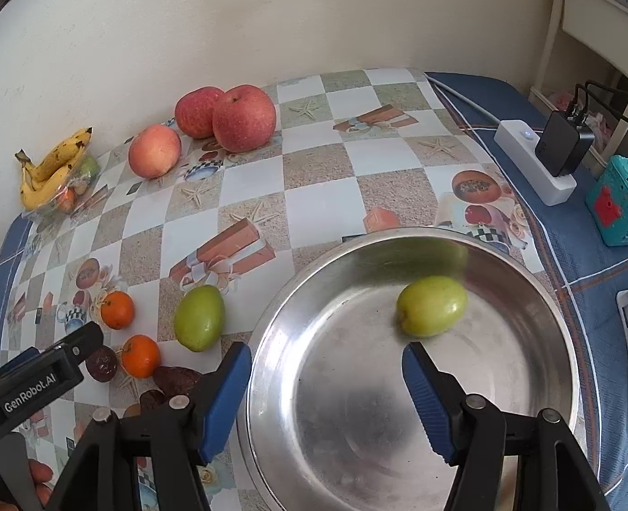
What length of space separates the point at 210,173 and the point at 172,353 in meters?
0.192

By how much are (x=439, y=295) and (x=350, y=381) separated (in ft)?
0.264

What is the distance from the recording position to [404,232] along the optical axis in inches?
7.27

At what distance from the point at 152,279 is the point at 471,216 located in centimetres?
29.5

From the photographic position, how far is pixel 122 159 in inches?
14.50

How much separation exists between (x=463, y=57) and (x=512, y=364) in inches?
18.16

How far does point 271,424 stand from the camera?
0.150 metres

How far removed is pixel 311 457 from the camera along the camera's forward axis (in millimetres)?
148

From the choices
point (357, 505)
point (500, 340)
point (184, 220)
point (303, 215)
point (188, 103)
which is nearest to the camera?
point (357, 505)

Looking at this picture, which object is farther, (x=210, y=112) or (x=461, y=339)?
(x=210, y=112)

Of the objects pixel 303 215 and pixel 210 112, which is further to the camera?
pixel 210 112

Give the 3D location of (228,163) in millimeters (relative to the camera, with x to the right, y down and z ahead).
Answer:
(-95, -103, 291)

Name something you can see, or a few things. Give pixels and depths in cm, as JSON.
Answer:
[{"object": "steel bowl", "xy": [281, 418], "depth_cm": 15.8}]

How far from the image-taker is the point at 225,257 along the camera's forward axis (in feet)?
0.750

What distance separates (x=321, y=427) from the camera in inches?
6.23

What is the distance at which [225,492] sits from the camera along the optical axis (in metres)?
0.140

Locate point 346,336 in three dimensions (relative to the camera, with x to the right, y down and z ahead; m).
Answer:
(0.023, 0.056, 0.187)

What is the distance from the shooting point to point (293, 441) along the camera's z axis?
6.02 inches
